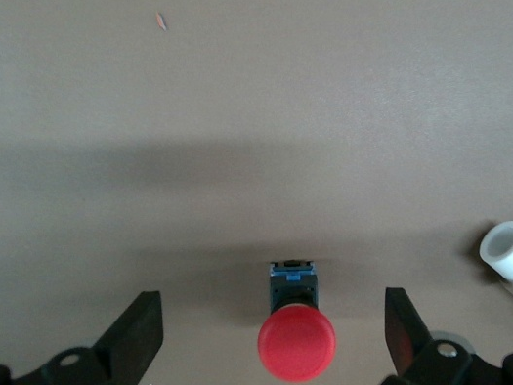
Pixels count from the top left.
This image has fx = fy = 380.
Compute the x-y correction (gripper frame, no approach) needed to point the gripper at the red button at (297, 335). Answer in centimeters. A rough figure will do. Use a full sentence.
The alignment correction needed for the red button at (297, 335) in the tool frame is 1 centimeter to the right and 3 centimeters down.
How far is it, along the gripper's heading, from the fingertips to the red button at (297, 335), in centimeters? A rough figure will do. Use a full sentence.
The forward distance from the fingertips along the gripper's axis to the red button at (297, 335) is 2 centimeters.
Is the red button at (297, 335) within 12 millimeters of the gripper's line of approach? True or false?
False
